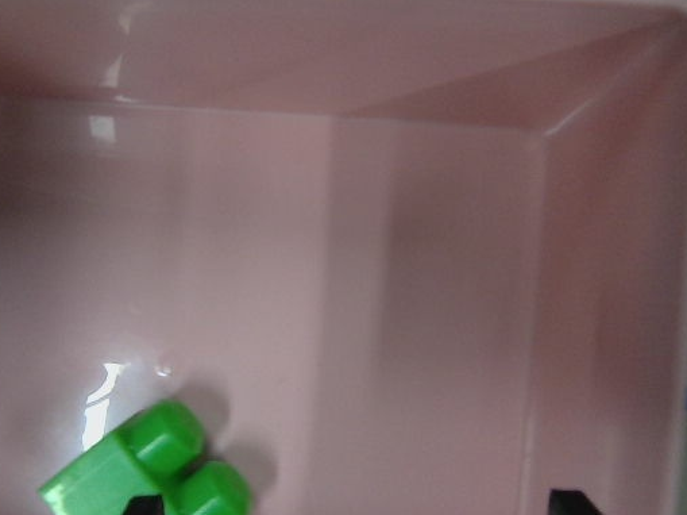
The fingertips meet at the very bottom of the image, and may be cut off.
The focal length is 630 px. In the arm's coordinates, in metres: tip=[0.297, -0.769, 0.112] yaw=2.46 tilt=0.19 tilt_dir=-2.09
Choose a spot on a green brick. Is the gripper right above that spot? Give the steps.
Green brick: pixel (122, 487)
Spot straight below the gripper: (345, 438)
Gap right in the picture ≈ -0.087 m
Gap up in the picture ≈ -0.012 m
Picture right, in the arm's axes = (cos(yaw), sin(yaw)) = (cos(2.46), sin(2.46)) = (-0.777, 0.630)
Picture up, in the arm's axes = (-sin(yaw), cos(yaw)) = (-0.630, -0.777)
Move = gap right · picture right + gap up · picture up = -0.087 · (-0.777, 0.630) + (-0.012) · (-0.630, -0.777) = (0.075, -0.045) m
Goal = tip + move = (0.297, -0.769) + (0.075, -0.045) = (0.372, -0.814) m
Length of the move = √(0.075² + (-0.045)²) = 0.087 m
Lined up (within 0.02 m)? 0.087 ≥ 0.02, so no
